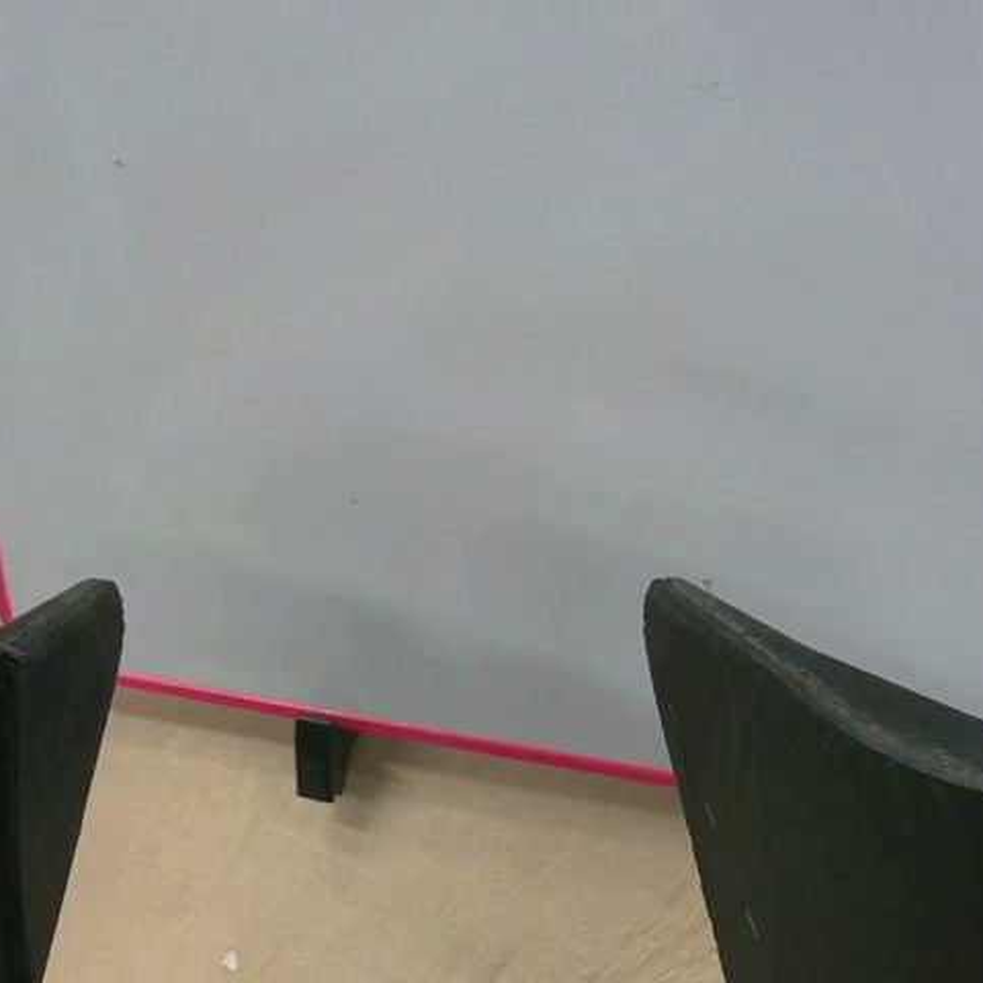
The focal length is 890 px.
The distance from the gripper fingertips to the large white whiteboard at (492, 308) is what? Round it. -> roughly 4 in
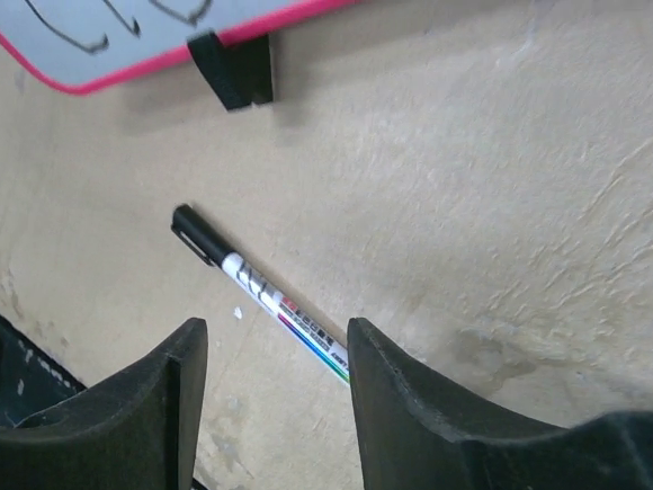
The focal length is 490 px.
The distance from the gripper fingertips to the board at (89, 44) is what? Round it. -> roughly 6 in
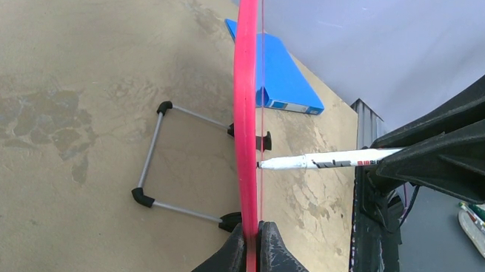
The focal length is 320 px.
The distance from the gripper fingertips to the white-and-black marker is what? Round it. -> roughly 4 in
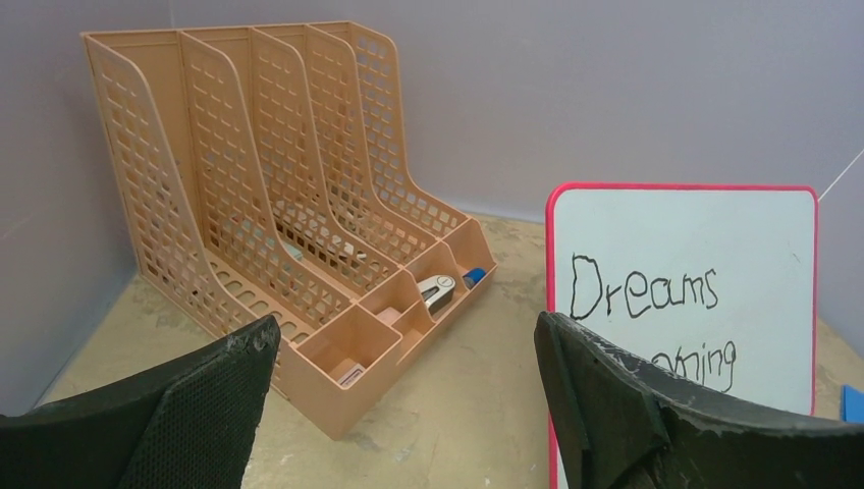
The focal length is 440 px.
The distance from the gripper fingertips to the board at (682, 260) is what? Round it. -> roughly 15 in
